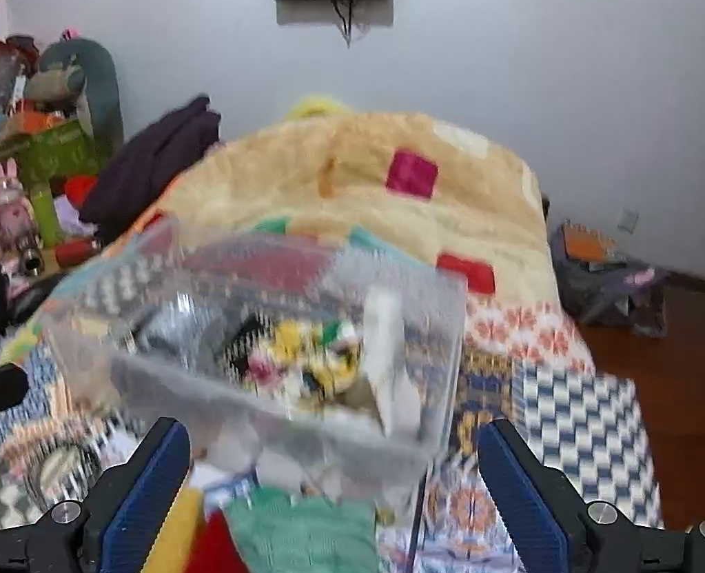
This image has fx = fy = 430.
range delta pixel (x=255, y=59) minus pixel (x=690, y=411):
44.3 centimetres
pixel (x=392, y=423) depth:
22.0 centimetres
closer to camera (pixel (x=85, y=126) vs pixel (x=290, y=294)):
pixel (x=290, y=294)
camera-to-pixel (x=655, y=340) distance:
125.9 centimetres
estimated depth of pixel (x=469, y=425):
28.5 centimetres
